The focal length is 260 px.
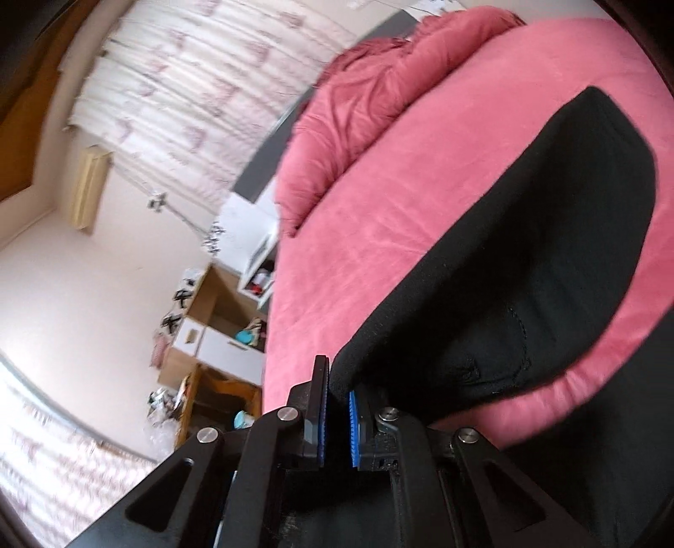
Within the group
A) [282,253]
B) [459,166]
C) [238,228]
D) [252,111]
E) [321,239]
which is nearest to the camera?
[459,166]

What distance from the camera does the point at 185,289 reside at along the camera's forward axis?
6.492 ft

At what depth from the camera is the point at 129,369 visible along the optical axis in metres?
1.418

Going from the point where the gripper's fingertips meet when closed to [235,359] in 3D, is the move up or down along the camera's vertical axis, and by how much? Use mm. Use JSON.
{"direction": "down", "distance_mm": 400}

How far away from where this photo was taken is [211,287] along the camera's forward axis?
2.168 meters

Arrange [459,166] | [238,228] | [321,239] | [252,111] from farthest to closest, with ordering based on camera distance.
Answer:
[238,228] > [252,111] > [321,239] > [459,166]

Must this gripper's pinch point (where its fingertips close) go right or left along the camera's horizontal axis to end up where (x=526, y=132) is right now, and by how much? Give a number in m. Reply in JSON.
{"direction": "right", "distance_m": 0.332}

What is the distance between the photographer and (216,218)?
186.5cm

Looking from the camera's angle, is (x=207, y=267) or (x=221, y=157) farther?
(x=207, y=267)

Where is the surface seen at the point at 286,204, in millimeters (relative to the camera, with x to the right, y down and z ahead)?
(-210, -383, 1052)

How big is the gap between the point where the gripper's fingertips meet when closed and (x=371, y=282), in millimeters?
350

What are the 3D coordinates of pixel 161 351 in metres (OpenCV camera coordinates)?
(-1.229, 0.405, 1.508)

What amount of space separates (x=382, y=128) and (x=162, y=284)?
225.9 centimetres

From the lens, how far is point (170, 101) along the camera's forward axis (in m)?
1.179

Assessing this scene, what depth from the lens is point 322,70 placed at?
127.3cm

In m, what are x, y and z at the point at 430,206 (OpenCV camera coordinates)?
(0.171, -0.158, 0.430)

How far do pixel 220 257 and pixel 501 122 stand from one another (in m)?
2.037

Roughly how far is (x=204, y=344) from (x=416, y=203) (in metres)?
1.531

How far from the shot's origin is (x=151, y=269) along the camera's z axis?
200.6cm

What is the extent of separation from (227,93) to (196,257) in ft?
4.548

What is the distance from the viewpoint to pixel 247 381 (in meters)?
1.563

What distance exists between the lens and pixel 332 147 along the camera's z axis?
3.041ft

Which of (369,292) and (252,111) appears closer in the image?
(369,292)

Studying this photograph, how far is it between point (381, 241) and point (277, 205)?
0.734 m

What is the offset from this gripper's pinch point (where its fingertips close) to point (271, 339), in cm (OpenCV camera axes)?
(-19.5, 10.2, 63.6)

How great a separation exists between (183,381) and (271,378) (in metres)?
1.108

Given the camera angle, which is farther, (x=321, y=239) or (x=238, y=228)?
(x=238, y=228)
